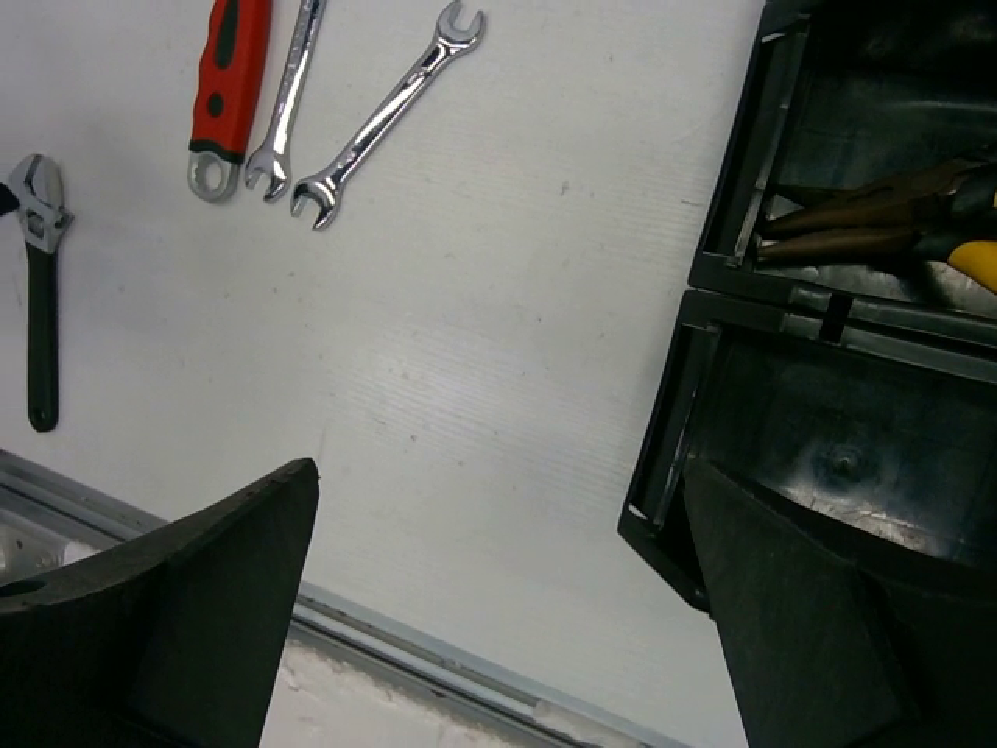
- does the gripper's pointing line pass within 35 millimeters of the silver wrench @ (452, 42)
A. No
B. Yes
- B
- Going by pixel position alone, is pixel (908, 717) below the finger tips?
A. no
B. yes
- B
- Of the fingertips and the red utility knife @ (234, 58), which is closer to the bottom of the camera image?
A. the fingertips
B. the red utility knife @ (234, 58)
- A
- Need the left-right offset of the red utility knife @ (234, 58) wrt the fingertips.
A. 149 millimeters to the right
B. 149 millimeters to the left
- B
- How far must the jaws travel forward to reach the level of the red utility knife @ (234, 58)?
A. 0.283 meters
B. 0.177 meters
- A
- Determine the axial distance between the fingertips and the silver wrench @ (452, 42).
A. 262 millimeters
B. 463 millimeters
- A
